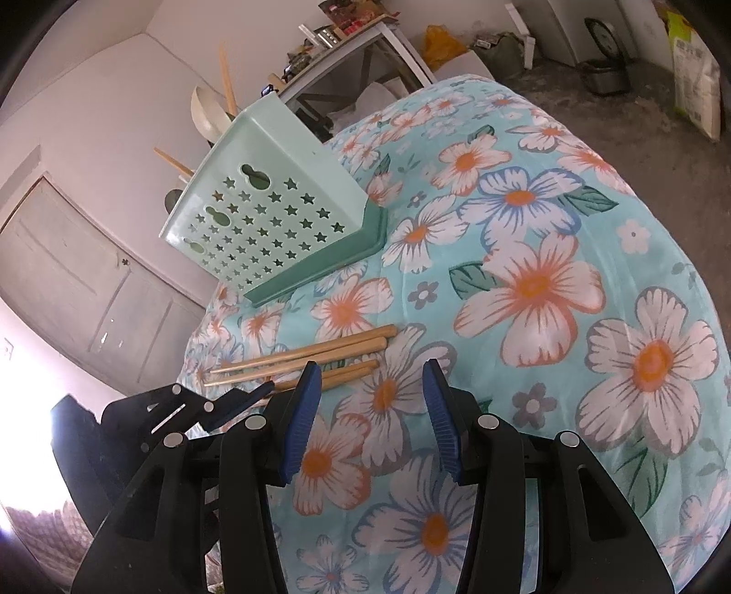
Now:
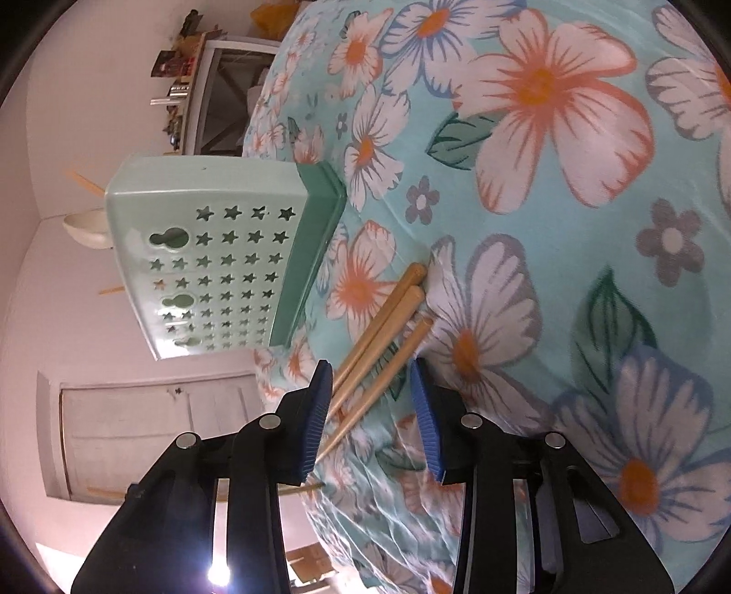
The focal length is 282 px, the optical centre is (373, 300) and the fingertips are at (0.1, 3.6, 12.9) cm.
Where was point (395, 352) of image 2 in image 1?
[340, 367]
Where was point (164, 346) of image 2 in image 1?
[174, 233]
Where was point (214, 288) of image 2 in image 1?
[249, 230]
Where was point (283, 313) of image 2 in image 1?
[274, 282]
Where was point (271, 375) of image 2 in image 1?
[227, 317]
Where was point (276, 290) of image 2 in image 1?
[285, 265]
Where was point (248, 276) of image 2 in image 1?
[277, 241]
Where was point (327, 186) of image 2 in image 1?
[375, 229]
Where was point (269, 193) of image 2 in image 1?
[340, 207]
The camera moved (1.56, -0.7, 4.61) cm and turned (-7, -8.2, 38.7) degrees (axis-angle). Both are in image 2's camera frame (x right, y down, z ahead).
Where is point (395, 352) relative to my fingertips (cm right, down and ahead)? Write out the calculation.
Match in image 1: (340, 367)
Lens distortion: small
Corrected for the turn = (340, 367) rotated by (7, 8.2, -38.7) degrees = (415, 327)
Parallax in y = 327 − 352 = -25 px
Pixels from centre = 327 − 300 = 27 px
Depth = (focal length × move down − pixels from centre × move ahead) / parallax = (282 × (-0.7) − 27 × 4.61) / (-25) = (-197.4 − 124.47) / (-25) = -321.87 / (-25) = 12.9 cm
Right of the camera = (x − centre x) × depth / focal length = (395 − 373) × 12.9 / 282 = 1.0 cm
Down from the camera = (y − centre y) × depth / focal length = (352 − 300) × 12.9 / 282 = 2.4 cm
Offset = (right, down, depth) − fingertips = (1.0, 2.4, 12.9) − (0.1, 3.6, 12.9) = (0.9, -1.2, 0.0) cm
Between the fingers? maybe
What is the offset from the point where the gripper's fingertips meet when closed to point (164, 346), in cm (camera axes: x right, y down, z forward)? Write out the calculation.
Match in image 1: (174, 233)
Lens distortion: too large to triangulate
Estimated depth ≈ 19.7 cm
Right of the camera ≈ -18.6 cm
Down from the camera ≈ 4.1 cm
Offset = (right, down, depth) − fingertips = (-18.6, 4.1, 19.7) − (0.1, 3.6, 12.9) = (-18.7, 0.5, 6.8) cm
Between the fingers? no
